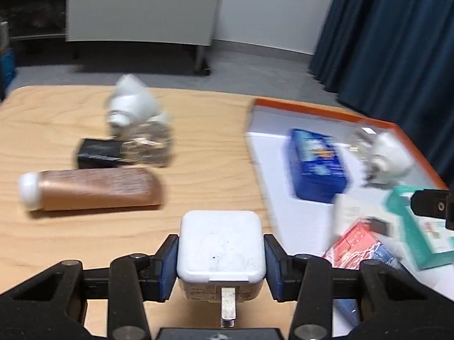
[INFO] breadth of the white charger box @ x=221, y=244 (cm): 4
